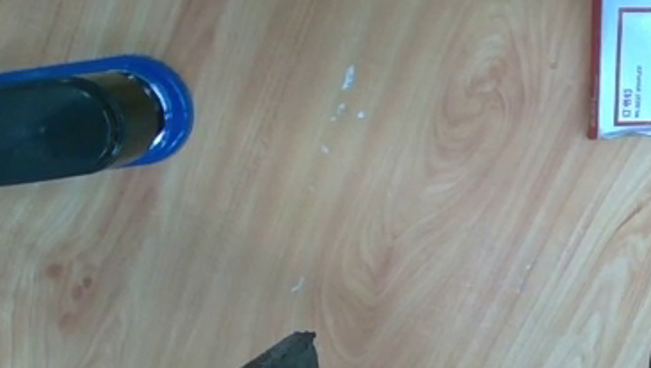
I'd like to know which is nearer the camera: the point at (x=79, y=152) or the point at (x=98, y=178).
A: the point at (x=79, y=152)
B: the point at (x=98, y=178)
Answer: A: the point at (x=79, y=152)
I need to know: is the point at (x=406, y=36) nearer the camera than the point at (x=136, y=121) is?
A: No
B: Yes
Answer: A: No
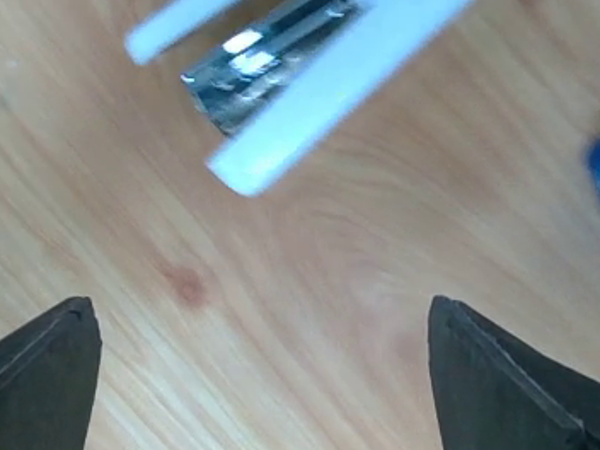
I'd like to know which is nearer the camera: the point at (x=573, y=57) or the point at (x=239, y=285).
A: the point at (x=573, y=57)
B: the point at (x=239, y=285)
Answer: A: the point at (x=573, y=57)
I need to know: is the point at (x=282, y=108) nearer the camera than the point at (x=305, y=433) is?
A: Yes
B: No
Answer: A: Yes
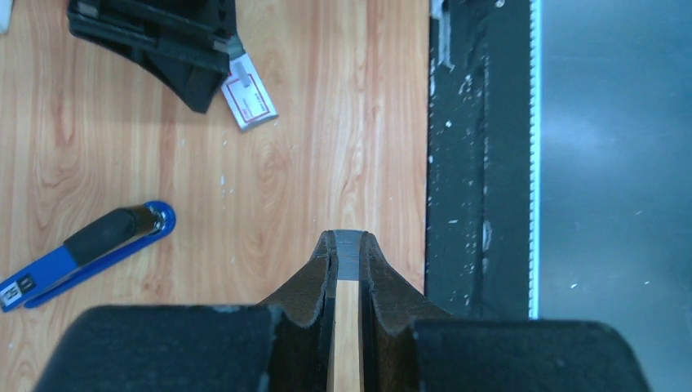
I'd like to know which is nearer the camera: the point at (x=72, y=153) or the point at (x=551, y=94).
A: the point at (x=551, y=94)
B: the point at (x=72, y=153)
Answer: B: the point at (x=72, y=153)
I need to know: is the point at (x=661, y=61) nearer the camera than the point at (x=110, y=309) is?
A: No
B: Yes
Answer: A: No
